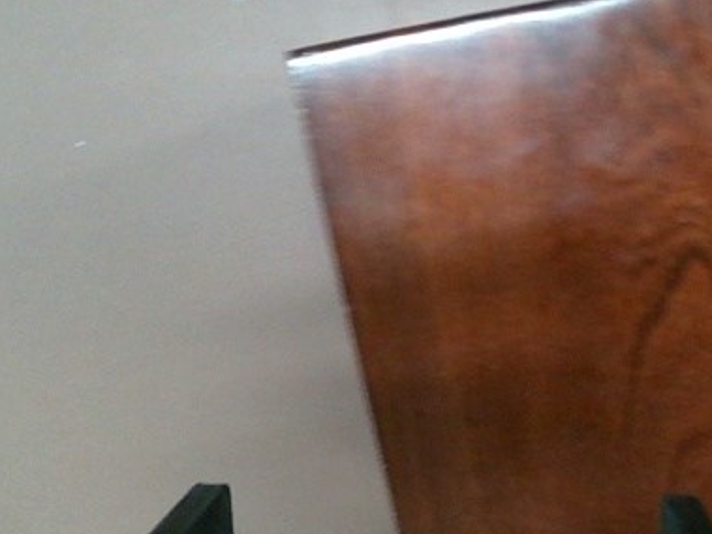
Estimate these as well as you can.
further back: the spot at pixel 145,478 or the spot at pixel 538,266: the spot at pixel 145,478
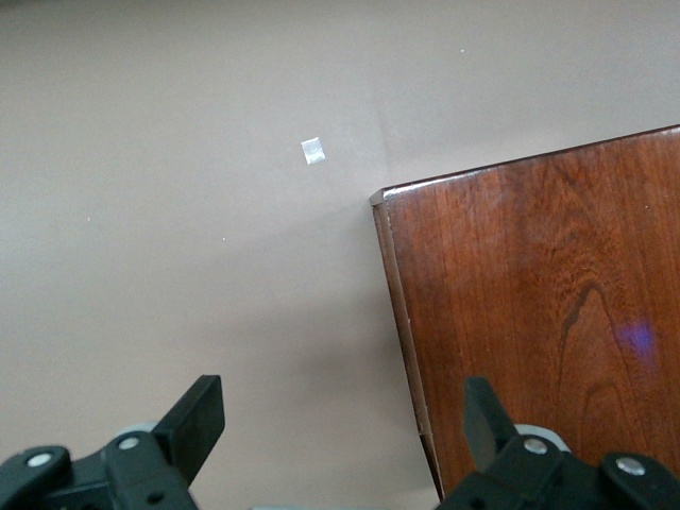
further back: the spot at pixel 136,194 or the spot at pixel 561,242: the spot at pixel 136,194
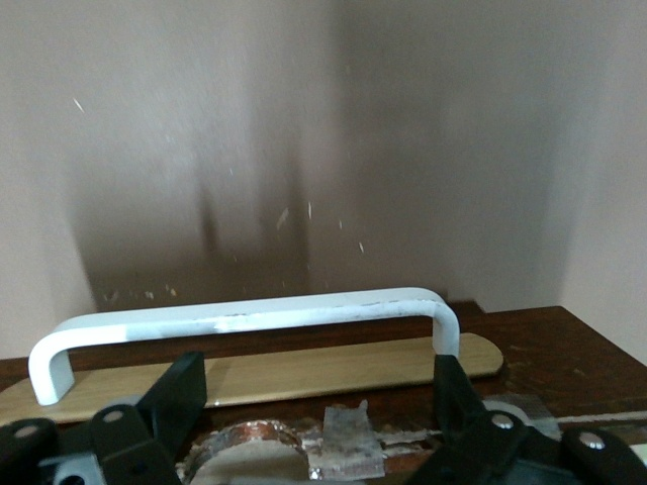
further back: the spot at pixel 513,324 or the spot at pixel 557,97: the spot at pixel 557,97
